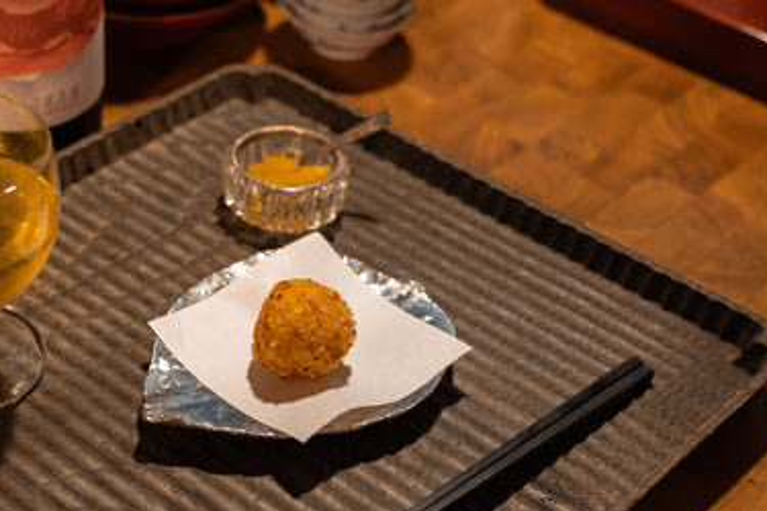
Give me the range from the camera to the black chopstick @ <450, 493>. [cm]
Approximately 60.6 cm.
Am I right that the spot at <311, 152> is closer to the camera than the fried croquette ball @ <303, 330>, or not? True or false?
false
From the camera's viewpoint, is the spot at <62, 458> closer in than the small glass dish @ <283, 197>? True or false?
true
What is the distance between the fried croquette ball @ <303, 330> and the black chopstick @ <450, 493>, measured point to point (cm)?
About 8.1 cm apart.
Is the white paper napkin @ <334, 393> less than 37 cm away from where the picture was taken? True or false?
false
